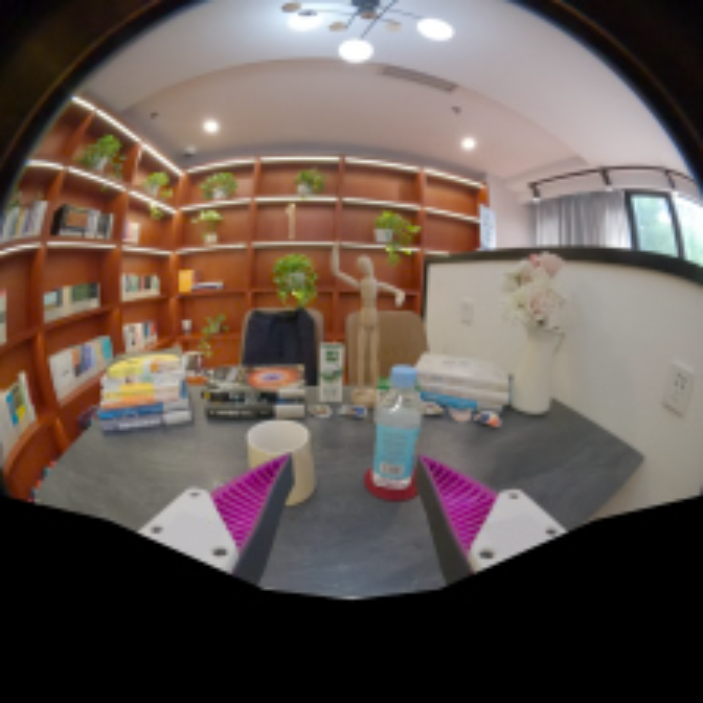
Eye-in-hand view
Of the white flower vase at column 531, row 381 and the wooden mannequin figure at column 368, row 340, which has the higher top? the wooden mannequin figure
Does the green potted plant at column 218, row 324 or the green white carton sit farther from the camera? the green potted plant
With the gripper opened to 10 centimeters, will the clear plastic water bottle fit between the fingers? yes
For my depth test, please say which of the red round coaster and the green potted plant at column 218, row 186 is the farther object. the green potted plant
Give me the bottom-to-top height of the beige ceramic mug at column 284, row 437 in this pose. ~8.4 centimeters
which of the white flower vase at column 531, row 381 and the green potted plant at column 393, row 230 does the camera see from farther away the green potted plant
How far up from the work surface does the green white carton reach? ~13.0 centimeters
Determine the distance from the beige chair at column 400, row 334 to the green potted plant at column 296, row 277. ~136.2 centimeters
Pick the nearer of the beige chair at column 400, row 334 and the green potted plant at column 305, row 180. the beige chair
